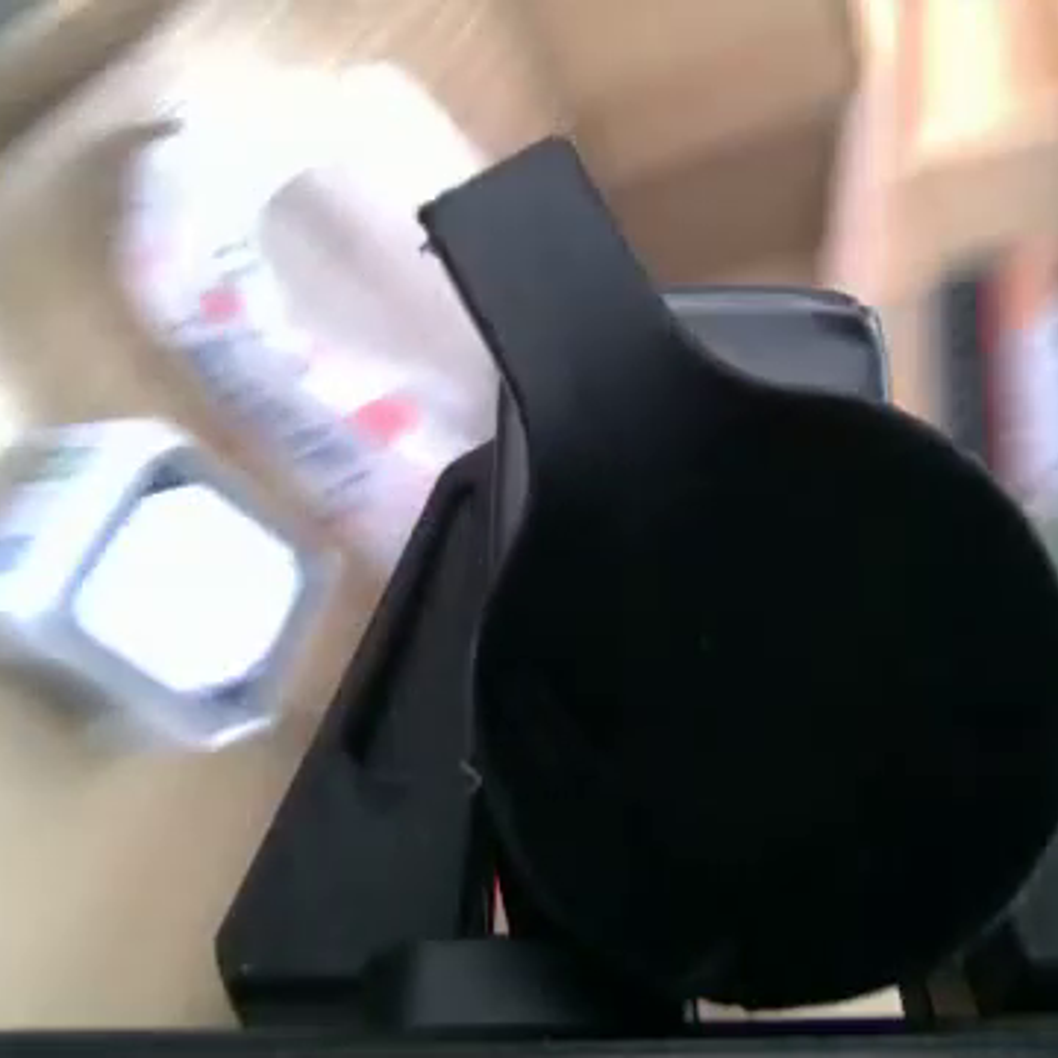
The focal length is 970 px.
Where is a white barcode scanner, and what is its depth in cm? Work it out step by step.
Pixel: (136, 586)
Opposite edges: (8, 498), (286, 668)
Size in the image = sqrt((286 - 8)^2 + (668 - 498)^2) = 326 px
Actual size: about 12.2 cm
Distance = focal length * actual size / size in the image = 970 * 12.2 / 326 = 36.3 cm
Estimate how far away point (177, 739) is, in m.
0.37
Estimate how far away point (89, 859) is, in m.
0.39
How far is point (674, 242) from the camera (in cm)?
93.2
